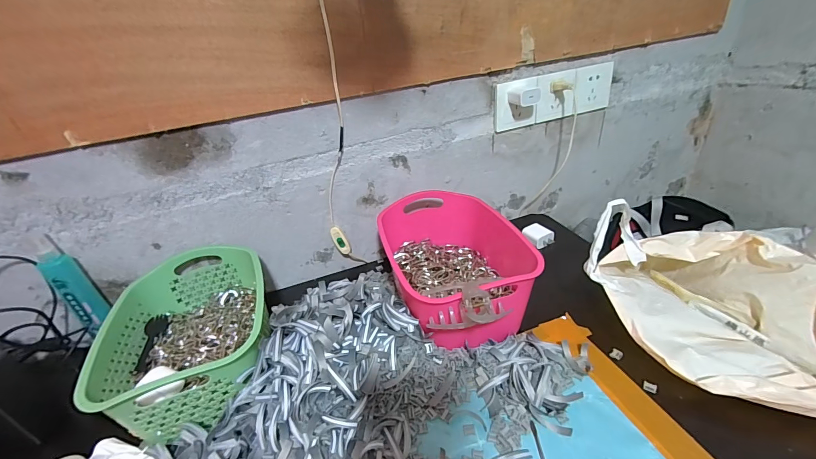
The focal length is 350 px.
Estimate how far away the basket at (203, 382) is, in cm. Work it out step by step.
Edge pixels: (228, 246), (133, 436)
Real size ≈ 30.6 cm
Size in pixels = √((228 − 133)² + (436 − 246)²) = 212 px
Distance from the camera = focal length × real size ÷ size in pixels = 350 × 30.6 ÷ 212 = 50.5 cm
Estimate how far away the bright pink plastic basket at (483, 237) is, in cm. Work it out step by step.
Edge pixels: (389, 262), (545, 263)
Real size ≈ 24.4 cm
Size in pixels = √((545 − 389)² + (263 − 262)²) = 156 px
Distance from the camera = focal length × real size ÷ size in pixels = 350 × 24.4 ÷ 156 = 54.7 cm
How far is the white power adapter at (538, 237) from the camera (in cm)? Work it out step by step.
Edge pixels: (530, 224), (550, 244)
Real size ≈ 5.6 cm
Size in pixels = √((550 − 530)² + (244 − 224)²) = 28 px
Distance from the camera = focal length × real size ÷ size in pixels = 350 × 5.6 ÷ 28 = 70.0 cm
